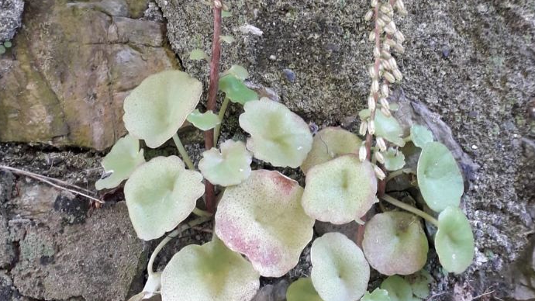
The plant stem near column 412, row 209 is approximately 0.003 m in width.
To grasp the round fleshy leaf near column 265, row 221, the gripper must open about 0.054 m.
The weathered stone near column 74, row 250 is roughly 0.084 m across.
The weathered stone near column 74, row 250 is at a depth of 0.413 m.
